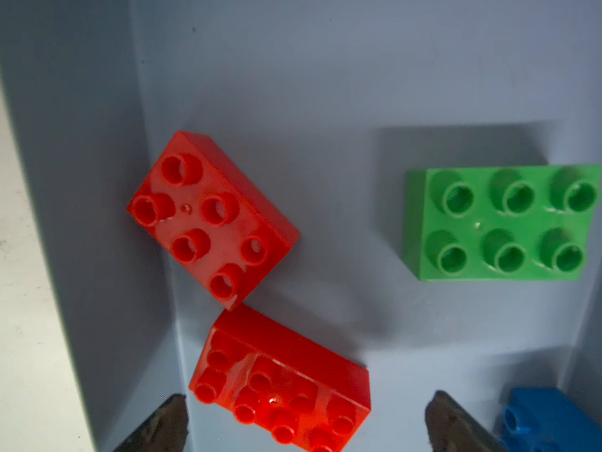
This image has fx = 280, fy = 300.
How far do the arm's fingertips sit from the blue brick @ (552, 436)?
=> Close to 8.8 cm.
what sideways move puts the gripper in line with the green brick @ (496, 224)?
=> Just about 5.5 cm right.
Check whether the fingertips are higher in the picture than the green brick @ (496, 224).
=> No.
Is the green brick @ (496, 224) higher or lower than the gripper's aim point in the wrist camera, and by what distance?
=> 5.6 cm up relative to the gripper axis.
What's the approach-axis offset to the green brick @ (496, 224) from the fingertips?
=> Approx. 1.4 cm.
